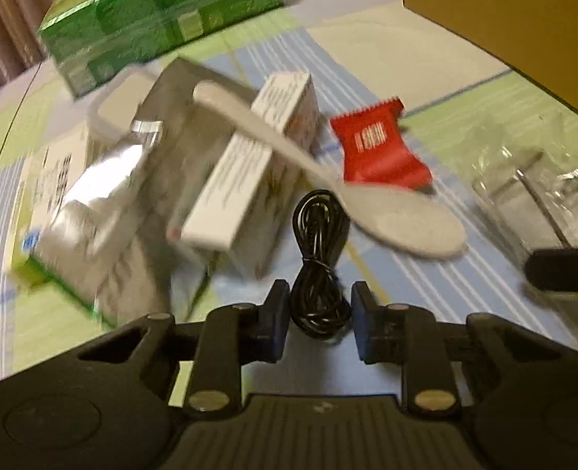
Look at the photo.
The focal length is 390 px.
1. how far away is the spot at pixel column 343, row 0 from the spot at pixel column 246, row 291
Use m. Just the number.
0.336
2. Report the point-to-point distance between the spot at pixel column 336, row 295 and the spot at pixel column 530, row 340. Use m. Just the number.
0.089
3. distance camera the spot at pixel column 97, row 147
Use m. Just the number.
0.255
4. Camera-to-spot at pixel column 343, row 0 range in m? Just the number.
0.357
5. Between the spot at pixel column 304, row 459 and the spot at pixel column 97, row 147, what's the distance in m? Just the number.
0.267
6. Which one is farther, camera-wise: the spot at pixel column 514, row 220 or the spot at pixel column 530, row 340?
spot at pixel column 514, row 220
